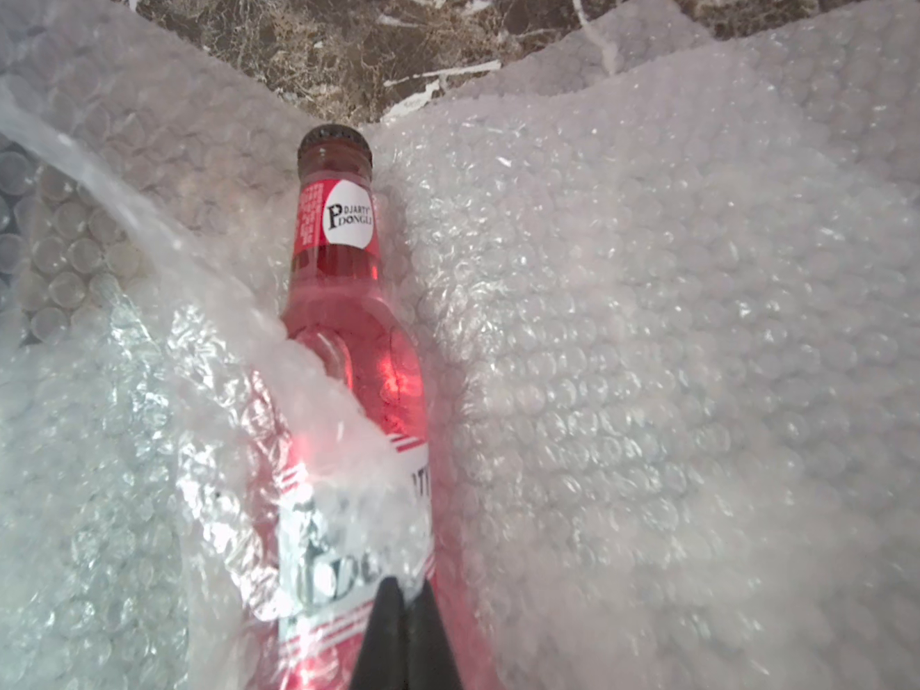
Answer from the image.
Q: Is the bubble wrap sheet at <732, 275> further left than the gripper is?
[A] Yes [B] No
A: B
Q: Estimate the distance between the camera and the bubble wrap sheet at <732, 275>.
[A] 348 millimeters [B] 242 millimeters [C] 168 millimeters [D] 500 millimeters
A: C
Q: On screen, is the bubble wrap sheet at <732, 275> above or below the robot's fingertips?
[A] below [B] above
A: B
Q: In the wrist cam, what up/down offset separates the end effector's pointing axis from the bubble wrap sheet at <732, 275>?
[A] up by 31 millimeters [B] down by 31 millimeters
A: A
